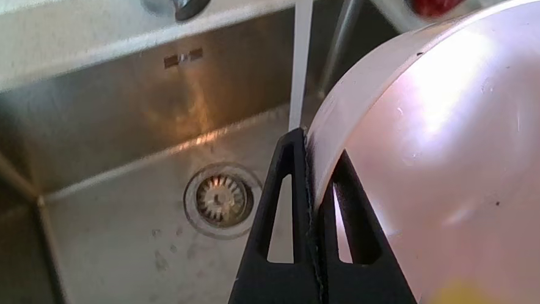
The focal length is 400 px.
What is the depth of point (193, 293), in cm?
50.8
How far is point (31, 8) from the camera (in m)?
0.427
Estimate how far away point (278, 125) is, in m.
0.639
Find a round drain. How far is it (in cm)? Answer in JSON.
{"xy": [223, 187], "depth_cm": 58.1}
